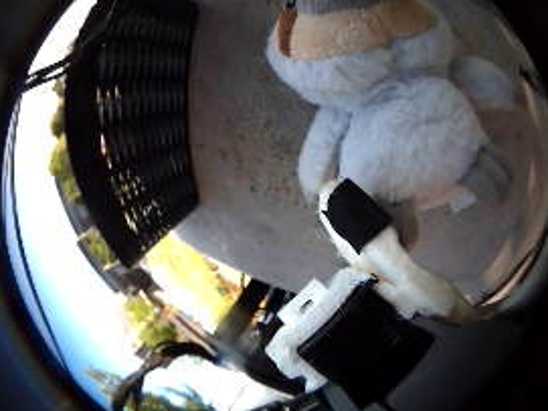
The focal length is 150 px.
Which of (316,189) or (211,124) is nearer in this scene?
(316,189)

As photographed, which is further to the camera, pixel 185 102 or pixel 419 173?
pixel 185 102

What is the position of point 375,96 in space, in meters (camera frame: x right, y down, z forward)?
(0.037, -0.039, 0.040)

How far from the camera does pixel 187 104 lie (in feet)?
0.473

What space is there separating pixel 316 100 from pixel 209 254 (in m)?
0.393

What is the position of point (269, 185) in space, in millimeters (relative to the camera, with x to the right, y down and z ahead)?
(-4, -21, 159)

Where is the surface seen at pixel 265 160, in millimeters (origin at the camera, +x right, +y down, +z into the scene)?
(-8, -43, 145)

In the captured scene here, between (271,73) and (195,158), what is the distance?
14.5 cm

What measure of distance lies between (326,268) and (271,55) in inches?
8.84

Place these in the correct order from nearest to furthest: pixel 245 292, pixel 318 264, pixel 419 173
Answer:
1. pixel 419 173
2. pixel 318 264
3. pixel 245 292

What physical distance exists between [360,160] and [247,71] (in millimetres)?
124

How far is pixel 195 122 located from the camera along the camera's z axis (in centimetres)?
15.6

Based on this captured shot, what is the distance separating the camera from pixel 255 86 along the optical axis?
0.355ft

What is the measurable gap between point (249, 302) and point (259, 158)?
1.138 feet

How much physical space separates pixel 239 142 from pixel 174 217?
0.139 meters

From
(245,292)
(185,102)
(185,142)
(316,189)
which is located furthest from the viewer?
(245,292)

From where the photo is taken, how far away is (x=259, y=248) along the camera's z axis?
0.236m

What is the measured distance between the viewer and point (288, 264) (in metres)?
0.229

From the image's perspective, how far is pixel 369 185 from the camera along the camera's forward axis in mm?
61

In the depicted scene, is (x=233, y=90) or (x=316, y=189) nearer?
(x=316, y=189)

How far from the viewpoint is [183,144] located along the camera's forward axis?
165 millimetres

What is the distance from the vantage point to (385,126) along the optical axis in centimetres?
4.2

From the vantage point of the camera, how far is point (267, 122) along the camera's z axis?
0.122 metres
